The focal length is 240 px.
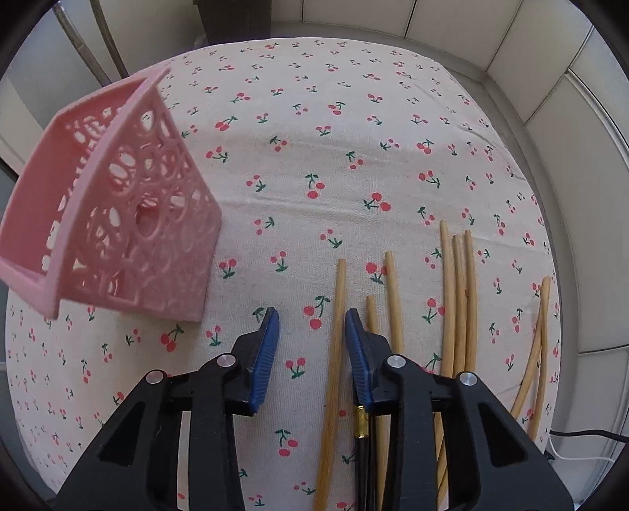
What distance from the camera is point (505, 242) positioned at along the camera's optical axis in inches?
5.88

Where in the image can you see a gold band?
(361, 429)

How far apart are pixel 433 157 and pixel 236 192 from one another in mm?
145

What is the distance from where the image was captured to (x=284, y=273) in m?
0.134

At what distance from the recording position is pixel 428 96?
0.187m

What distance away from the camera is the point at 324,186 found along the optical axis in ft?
0.493

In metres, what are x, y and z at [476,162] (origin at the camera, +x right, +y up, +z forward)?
(0.142, 0.083, 0.167)

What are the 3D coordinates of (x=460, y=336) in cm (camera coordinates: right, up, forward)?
(9.0, -4.9, 12.4)

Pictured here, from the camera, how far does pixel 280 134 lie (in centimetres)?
15.7

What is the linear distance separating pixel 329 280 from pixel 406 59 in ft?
0.971

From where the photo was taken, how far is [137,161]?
5.2cm

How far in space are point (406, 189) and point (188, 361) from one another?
0.571ft

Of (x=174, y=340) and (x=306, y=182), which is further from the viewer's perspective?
(x=306, y=182)

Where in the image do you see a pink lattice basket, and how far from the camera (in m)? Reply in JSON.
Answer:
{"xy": [118, 212], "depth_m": 0.048}

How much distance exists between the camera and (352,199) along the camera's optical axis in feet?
0.488

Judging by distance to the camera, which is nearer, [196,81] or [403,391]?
[403,391]

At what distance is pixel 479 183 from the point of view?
16.2cm

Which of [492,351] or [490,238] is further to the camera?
[490,238]

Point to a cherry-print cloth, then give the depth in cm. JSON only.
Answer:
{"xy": [299, 130], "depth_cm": 15.8}

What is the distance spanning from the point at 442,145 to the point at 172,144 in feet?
0.614
